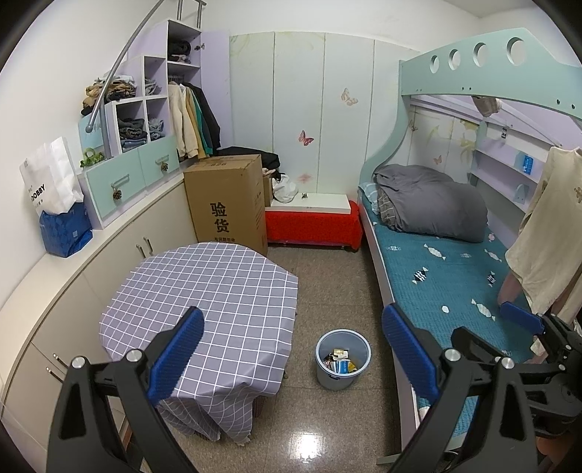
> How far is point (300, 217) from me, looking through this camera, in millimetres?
1778mm.
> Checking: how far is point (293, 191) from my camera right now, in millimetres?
Around 1886mm.
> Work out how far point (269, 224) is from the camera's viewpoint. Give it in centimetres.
About 182.9cm.
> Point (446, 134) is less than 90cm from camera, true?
no
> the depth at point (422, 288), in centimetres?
About 95.0cm from the camera.
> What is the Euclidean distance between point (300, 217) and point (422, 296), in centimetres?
About 111.0cm apart.
